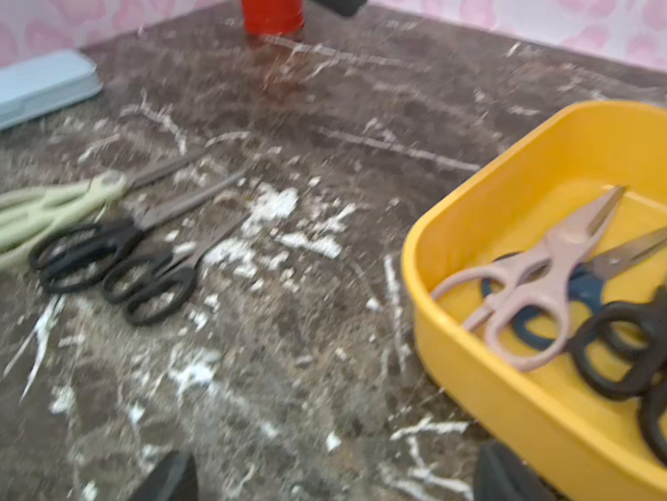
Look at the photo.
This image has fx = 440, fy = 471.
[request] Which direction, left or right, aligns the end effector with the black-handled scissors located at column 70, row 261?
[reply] I'd say left.
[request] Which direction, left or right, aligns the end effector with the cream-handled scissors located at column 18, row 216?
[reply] I'd say left.
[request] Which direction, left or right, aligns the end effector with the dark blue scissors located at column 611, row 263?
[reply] I'd say right.
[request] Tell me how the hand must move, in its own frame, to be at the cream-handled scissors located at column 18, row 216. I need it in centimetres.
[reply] Move the gripper 24.4 cm to the left, 6.3 cm down and 24.6 cm forward.
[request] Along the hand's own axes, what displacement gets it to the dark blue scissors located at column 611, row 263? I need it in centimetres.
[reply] The hand-frame displacement from the fingertips to the dark blue scissors located at column 611, row 263 is 17.8 cm to the right, 6.0 cm down and 18.0 cm forward.
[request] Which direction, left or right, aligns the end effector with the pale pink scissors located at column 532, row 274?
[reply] I'd say right.
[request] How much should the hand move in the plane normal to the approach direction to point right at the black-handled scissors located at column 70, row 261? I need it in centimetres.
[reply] To line the gripper up with the black-handled scissors located at column 70, row 261 in its own frame, it should move 18.1 cm to the left and 7.2 cm down.
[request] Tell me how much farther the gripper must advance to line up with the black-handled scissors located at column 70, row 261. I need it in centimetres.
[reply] About 20.0 cm.
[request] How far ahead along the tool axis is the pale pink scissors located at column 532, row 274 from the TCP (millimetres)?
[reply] It's 169 mm.
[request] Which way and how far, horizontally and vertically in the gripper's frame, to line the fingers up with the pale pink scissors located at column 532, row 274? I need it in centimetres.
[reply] To center the pale pink scissors located at column 532, row 274 on the tool axis, the gripper moves 12.4 cm to the right and 6.1 cm down.
